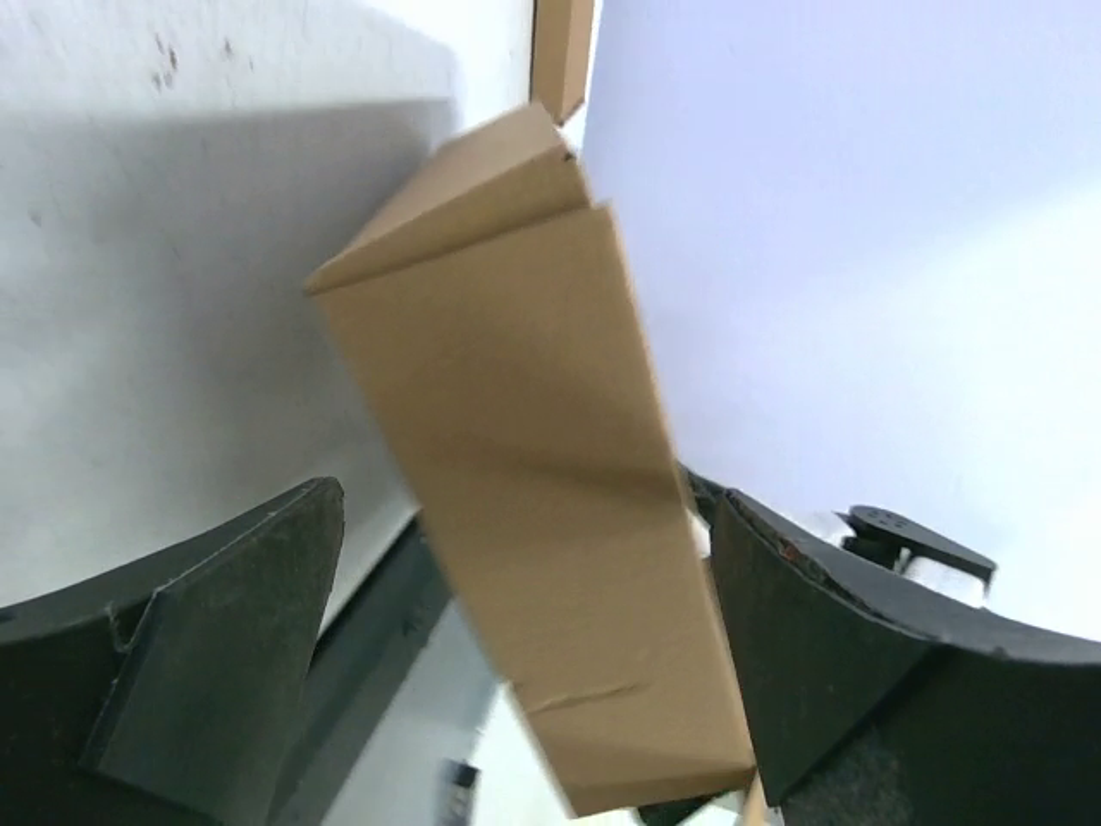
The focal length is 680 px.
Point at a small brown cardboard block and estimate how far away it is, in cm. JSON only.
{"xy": [479, 308], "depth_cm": 14.1}
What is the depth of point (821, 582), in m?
0.090
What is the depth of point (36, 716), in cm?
6.2
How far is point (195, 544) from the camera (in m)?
0.103
